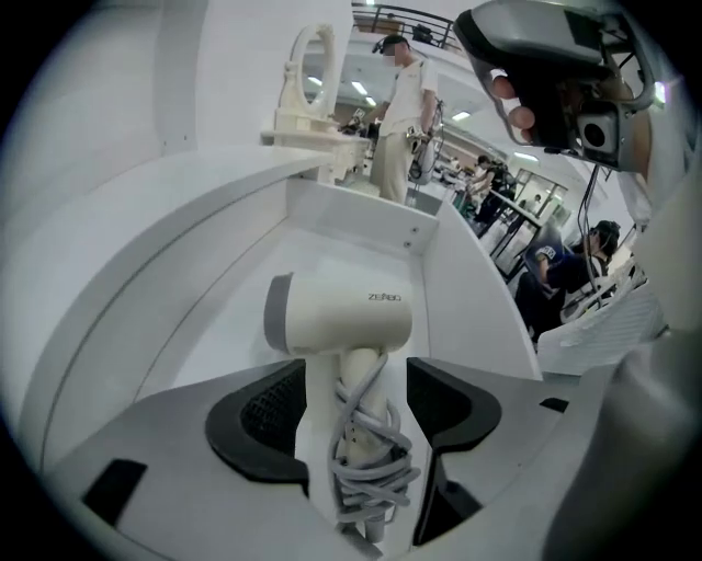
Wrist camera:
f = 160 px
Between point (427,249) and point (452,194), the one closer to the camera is point (427,249).
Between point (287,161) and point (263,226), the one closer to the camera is point (287,161).
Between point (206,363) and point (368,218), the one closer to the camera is point (206,363).
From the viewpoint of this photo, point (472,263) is 6.1 inches away.
